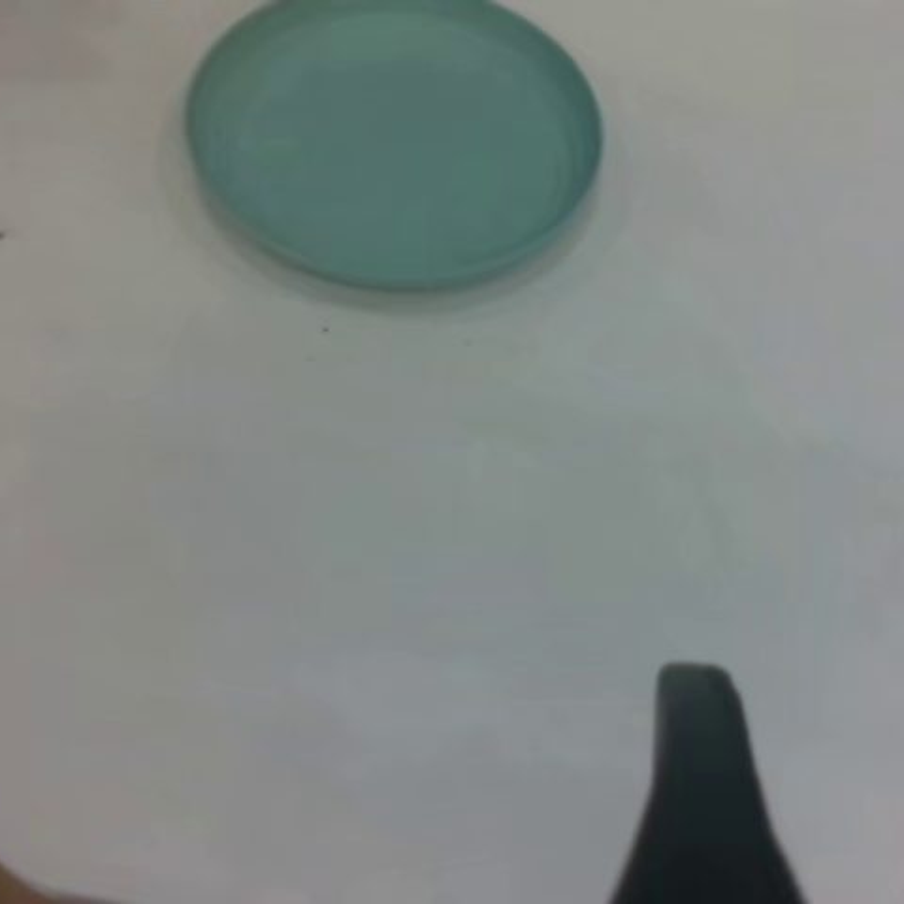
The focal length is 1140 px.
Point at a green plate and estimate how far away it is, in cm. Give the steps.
Pixel: (392, 142)
Edges: (191, 145), (601, 145)
Size in the image = 601 − 191 = 410 px
Real size ≈ 20.1 cm
Distance = focal length × real size / size in the image = 1140 × 20.1 / 410 = 55.9 cm
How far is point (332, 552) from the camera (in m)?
0.464
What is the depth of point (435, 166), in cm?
57.4
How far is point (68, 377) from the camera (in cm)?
49.4
